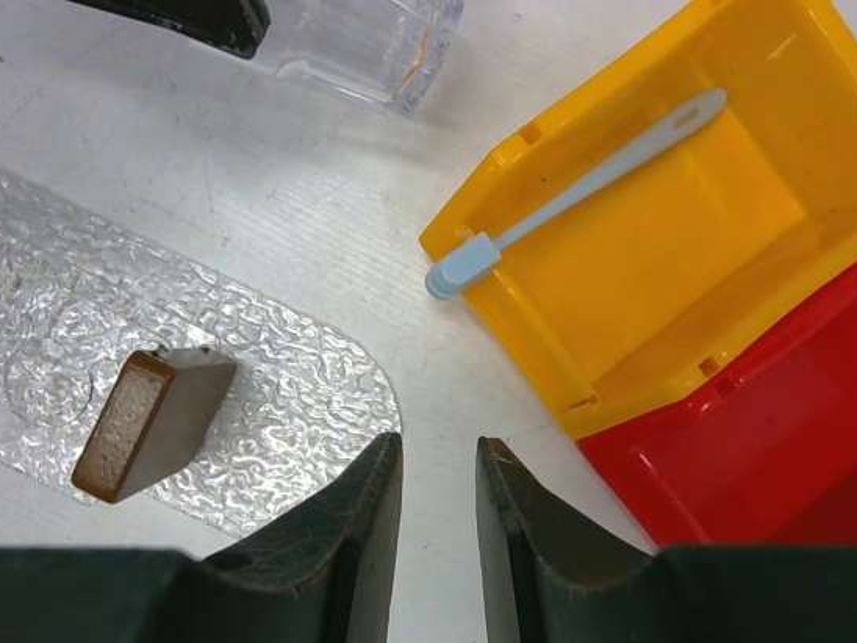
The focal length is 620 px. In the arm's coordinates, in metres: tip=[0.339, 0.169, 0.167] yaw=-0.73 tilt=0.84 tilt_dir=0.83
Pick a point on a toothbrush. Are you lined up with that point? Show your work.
Toothbrush: at (474, 258)
Going straight down, the gripper lands at: (436, 401)
Offset right in the picture ≈ 0.015 m
Offset up in the picture ≈ 0.062 m
Picture right, in the arm's axes = (cos(yaw), sin(yaw)) = (cos(-0.73), sin(-0.73)) = (0.745, -0.667)
Picture up, in the arm's axes = (-sin(yaw), cos(yaw)) = (0.667, 0.745)
Move = offset right × picture right + offset up × picture up = 0.015 × (0.745, -0.667) + 0.062 × (0.667, 0.745) = (0.053, 0.036) m
New position = tip + move = (0.339, 0.169) + (0.053, 0.036) = (0.392, 0.205) m
Length of the move = √(0.053² + 0.036²) = 0.064 m
Lined up (within 0.02 m)? 0.064 ≥ 0.02, so no
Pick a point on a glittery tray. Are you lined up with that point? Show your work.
Glittery tray: at (61, 293)
Going straight down, the gripper lands at: (436, 401)
Offset right in the picture ≈ -0.190 m
Offset up in the picture ≈ 0.055 m
Picture right, in the arm's axes = (cos(yaw), sin(yaw)) = (cos(-0.73), sin(-0.73)) = (0.745, -0.667)
Picture up, in the arm's axes = (-sin(yaw), cos(yaw)) = (0.667, 0.745)
Move = offset right × picture right + offset up × picture up = -0.190 × (0.745, -0.667) + 0.055 × (0.667, 0.745) = (-0.105, 0.168) m
New position = tip + move = (0.339, 0.169) + (-0.105, 0.168) = (0.234, 0.337) m
Length of the move = √((-0.105)² + 0.168²) = 0.198 m
Lined up (within 0.02 m)? 0.198 ≥ 0.02, so no
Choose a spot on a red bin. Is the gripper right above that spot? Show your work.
Red bin: at (818, 438)
Going straight down, the gripper lands at: (436, 401)
Offset right in the picture ≈ 0.199 m
Offset up in the picture ≈ -0.019 m
Picture right, in the arm's axes = (cos(yaw), sin(yaw)) = (cos(-0.73), sin(-0.73)) = (0.745, -0.667)
Picture up, in the arm's axes = (-sin(yaw), cos(yaw)) = (0.667, 0.745)
Move = offset right × picture right + offset up × picture up = 0.199 × (0.745, -0.667) + (-0.019) × (0.667, 0.745) = (0.136, -0.147) m
New position = tip + move = (0.339, 0.169) + (0.136, -0.147) = (0.475, 0.022) m
Length of the move = √(0.136² + (-0.147)²) = 0.200 m
Lined up (within 0.02 m)? 0.200 ≥ 0.02, so no
